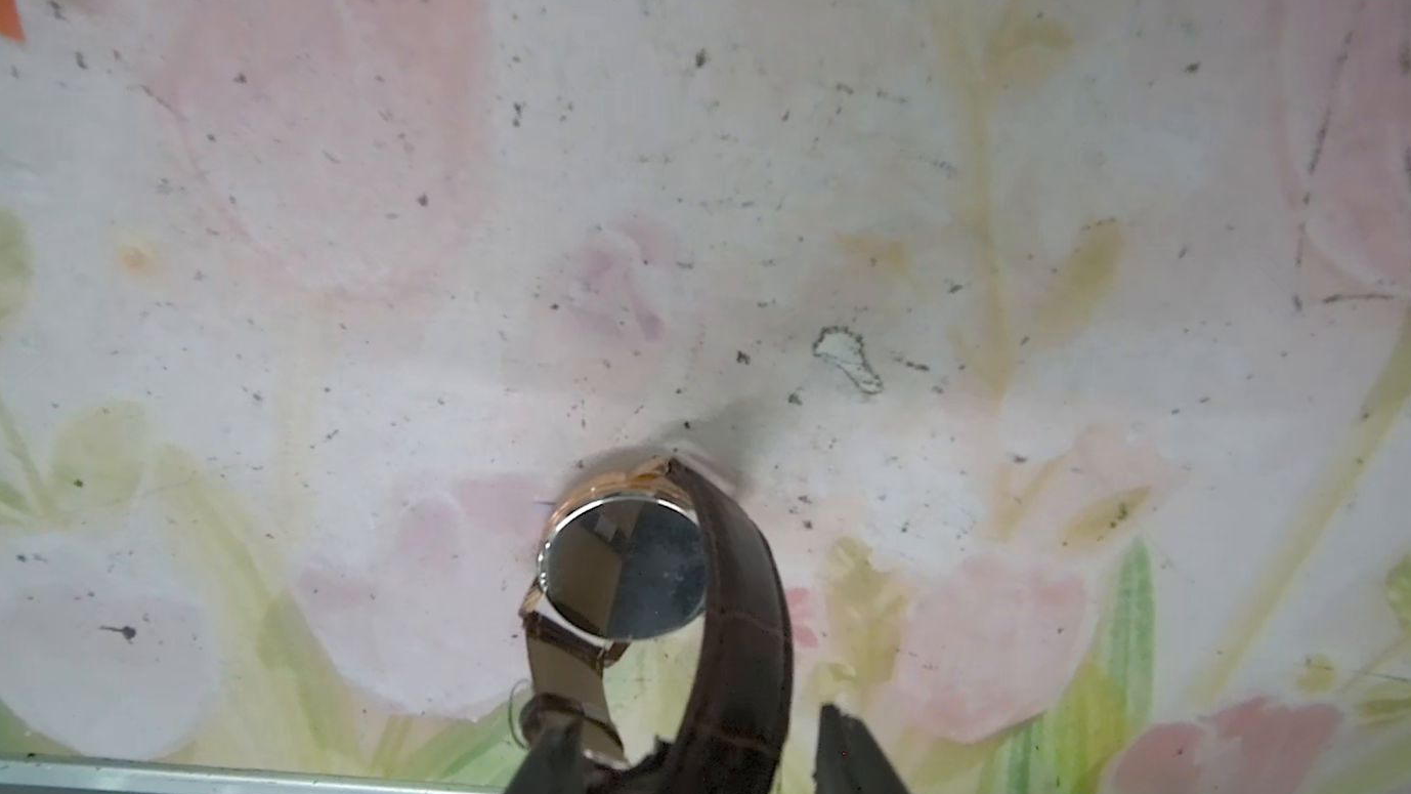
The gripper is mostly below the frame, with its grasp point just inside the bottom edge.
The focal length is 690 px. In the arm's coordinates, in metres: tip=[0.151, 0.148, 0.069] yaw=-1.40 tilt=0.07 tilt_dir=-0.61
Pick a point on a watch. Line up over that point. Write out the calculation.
Watch: at (624, 563)
Going straight down, the gripper lands at: (685, 524)
Error right in the image ≈ -0.013 m
Error up in the image ≈ -0.012 m
Image right, in the arm's axes = (cos(yaw), sin(yaw)) = (cos(-1.40), sin(-1.40)) = (0.170, -0.985)
Image up, in the arm's axes = (-sin(yaw), cos(yaw)) = (0.985, 0.170)
Move = error right · image right + error up · image up = -0.013 · (0.170, -0.985) + (-0.012) · (0.985, 0.170) = (-0.014, 0.011) m
Target = tip + move = (0.151, 0.148) + (-0.014, 0.011) = (0.137, 0.159) m
Distance to move = √((-0.014)² + 0.011²) = 0.018 m
Lined up already (within 0.02 m)? 0.018 < 0.02, so yes
